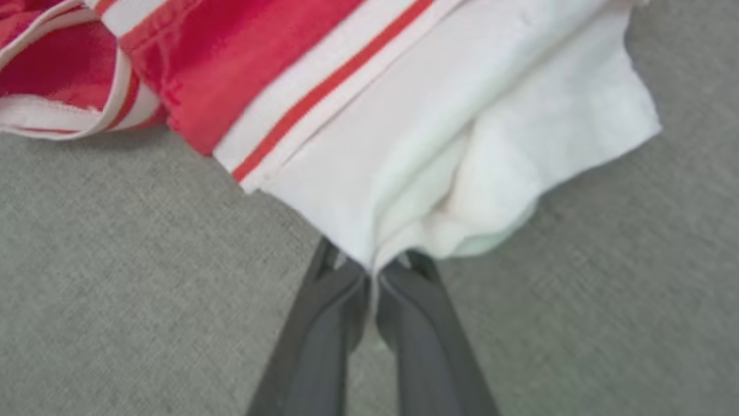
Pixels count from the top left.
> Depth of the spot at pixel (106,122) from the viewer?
15.4 cm
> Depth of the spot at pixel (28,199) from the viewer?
17.6 cm
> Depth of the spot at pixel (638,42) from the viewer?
15.9 cm
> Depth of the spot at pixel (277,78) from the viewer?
12.0 cm
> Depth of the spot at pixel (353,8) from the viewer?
11.5 cm
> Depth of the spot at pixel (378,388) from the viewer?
14.8 cm
